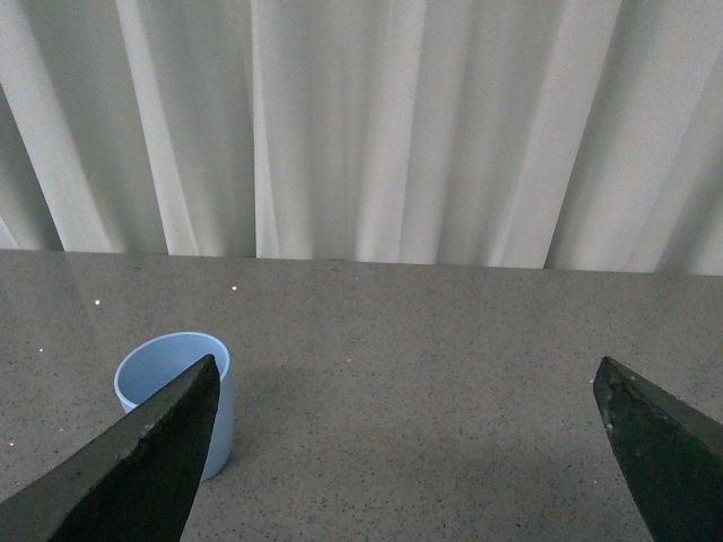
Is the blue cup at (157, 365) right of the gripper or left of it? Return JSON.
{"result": "left"}

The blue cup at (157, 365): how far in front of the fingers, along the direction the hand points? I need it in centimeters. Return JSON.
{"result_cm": 19.9}

